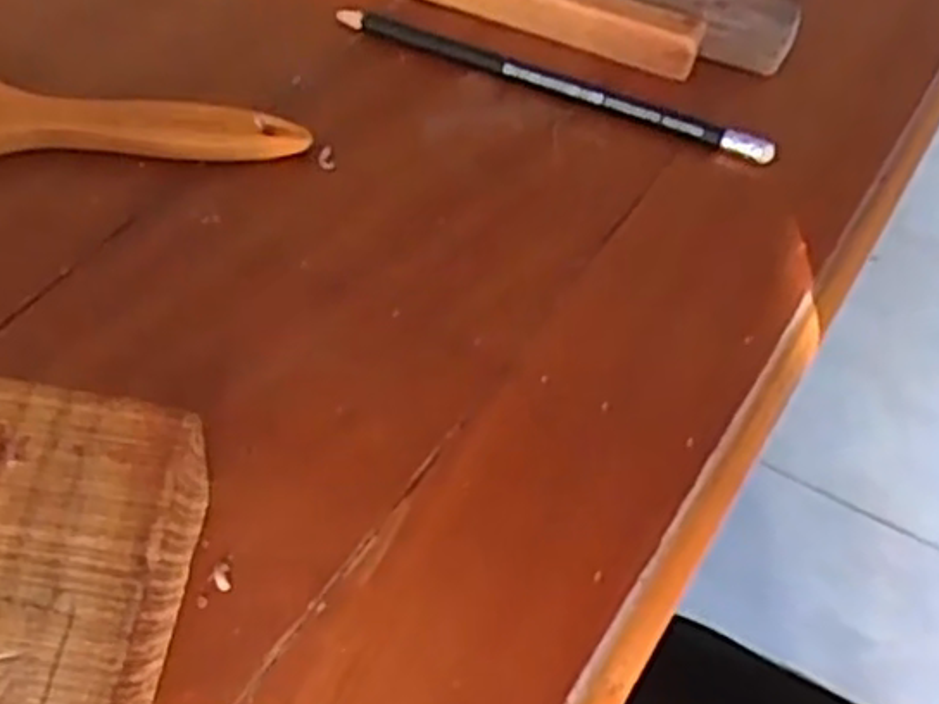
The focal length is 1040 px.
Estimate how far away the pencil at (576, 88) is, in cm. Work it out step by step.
Edge pixels: (337, 12), (776, 158)
True size across the view ≈ 18.0 cm
Size in pixels = √((776 − 337)² + (158 − 12)²) = 463 px
Distance = focal length × true size ÷ size in pixels = 1040 × 18.0 ÷ 463 = 40.4 cm
